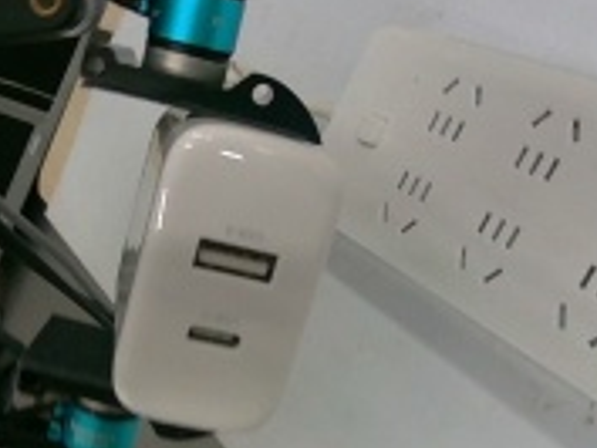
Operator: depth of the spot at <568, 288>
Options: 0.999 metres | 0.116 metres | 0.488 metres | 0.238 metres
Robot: 0.238 metres
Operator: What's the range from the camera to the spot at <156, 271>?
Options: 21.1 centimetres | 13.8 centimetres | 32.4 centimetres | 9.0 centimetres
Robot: 9.0 centimetres
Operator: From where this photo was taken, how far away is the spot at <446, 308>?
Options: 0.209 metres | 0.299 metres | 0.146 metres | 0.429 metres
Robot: 0.299 metres
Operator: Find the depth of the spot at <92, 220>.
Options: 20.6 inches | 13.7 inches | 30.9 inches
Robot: 20.6 inches
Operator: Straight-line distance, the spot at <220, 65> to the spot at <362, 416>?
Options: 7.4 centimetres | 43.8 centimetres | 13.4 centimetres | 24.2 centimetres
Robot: 24.2 centimetres
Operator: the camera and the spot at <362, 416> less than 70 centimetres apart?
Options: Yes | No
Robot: Yes
